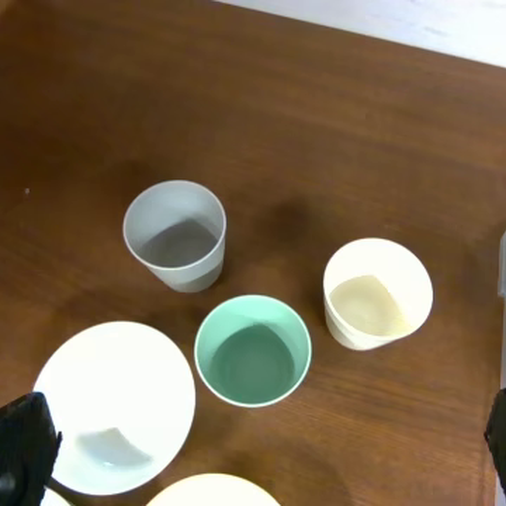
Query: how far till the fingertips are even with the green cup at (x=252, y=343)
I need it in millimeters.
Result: 241 millimeters.
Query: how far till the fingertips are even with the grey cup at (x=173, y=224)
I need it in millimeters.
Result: 302 millimeters.
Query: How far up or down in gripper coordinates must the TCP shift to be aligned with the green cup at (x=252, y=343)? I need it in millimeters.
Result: 164 millimeters down.
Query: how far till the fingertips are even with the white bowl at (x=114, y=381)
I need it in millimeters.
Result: 220 millimeters.
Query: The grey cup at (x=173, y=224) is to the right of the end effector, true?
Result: No.
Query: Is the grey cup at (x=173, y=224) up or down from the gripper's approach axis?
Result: Down.
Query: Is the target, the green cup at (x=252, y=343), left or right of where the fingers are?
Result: Left.
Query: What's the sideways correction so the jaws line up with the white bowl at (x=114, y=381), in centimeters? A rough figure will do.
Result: 13 centimeters left.
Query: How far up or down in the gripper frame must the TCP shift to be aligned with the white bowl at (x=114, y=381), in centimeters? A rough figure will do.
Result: 19 centimeters down.
